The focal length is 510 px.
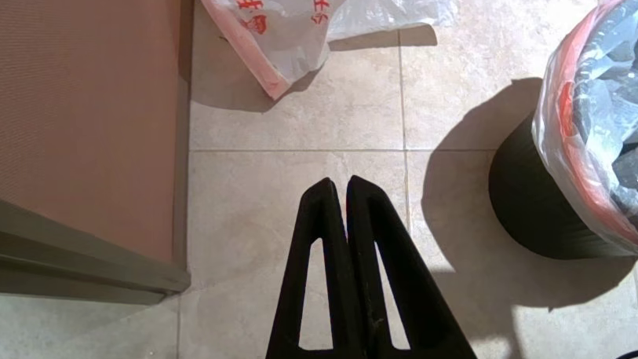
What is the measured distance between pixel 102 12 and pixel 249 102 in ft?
1.310

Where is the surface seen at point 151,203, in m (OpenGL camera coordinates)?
(-0.170, -0.023, -0.517)

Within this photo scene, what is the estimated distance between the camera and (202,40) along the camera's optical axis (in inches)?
30.83

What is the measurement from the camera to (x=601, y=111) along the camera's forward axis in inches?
18.64

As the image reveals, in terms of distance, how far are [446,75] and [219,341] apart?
0.506 meters

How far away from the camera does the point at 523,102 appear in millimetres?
794

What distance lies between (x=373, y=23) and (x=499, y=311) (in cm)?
42.9

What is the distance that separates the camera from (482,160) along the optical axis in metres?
0.762

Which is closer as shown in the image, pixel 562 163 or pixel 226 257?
pixel 562 163

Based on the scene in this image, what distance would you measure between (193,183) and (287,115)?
168 millimetres

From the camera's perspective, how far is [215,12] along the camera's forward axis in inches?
20.65

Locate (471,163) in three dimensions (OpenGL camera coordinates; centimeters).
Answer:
(21.6, 2.2, -75.8)

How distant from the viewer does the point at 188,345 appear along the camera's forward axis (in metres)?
0.654

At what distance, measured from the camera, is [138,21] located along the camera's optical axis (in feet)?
1.538

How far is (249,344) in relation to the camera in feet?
2.161

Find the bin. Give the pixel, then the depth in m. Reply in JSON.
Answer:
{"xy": [528, 204], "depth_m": 0.615}

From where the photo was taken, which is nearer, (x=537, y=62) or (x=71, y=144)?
(x=71, y=144)

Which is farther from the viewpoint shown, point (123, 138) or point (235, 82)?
point (235, 82)
